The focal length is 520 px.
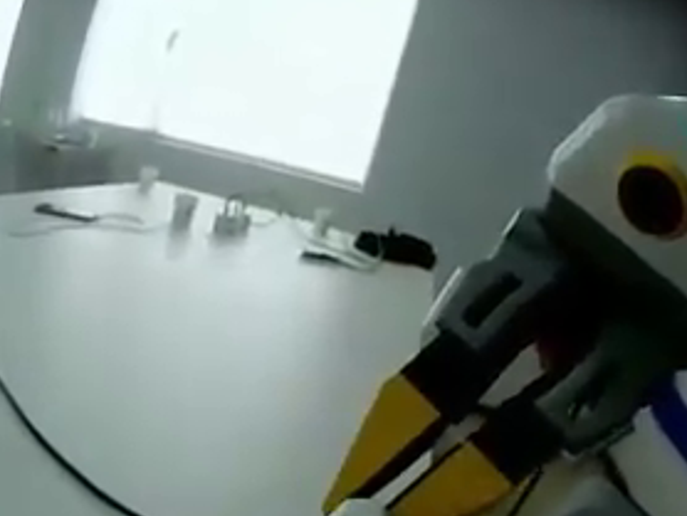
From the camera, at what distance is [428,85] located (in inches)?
91.02

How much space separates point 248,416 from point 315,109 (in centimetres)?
210.7

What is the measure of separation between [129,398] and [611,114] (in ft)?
1.681

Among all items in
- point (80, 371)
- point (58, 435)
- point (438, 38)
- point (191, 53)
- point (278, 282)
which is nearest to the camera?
point (58, 435)

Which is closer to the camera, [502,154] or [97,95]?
[502,154]

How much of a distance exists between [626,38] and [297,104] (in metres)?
1.621

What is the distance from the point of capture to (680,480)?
154.4 centimetres

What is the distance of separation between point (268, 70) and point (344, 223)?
33.97 inches

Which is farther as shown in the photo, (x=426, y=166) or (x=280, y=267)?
(x=426, y=166)

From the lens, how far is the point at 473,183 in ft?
7.630

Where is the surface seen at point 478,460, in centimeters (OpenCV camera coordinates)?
(4.1, 6.0, 14.5)

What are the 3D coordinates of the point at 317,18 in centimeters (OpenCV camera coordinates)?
(-12.8, -118.5, 238.8)

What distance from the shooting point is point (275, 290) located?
1041 millimetres

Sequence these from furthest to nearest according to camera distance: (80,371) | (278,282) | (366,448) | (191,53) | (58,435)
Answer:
(191,53) → (278,282) → (80,371) → (58,435) → (366,448)

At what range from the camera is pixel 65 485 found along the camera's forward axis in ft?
1.136

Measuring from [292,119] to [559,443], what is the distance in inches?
97.41

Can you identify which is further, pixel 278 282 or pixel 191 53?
pixel 191 53

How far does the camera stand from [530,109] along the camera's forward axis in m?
2.221

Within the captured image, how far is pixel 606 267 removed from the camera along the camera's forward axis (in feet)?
0.562

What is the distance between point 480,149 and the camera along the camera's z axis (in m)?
2.299

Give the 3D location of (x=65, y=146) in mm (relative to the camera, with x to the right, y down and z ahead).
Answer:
(-1437, -612, 2416)

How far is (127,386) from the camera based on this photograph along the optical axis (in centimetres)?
52.8

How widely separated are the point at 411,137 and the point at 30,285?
1.924 m
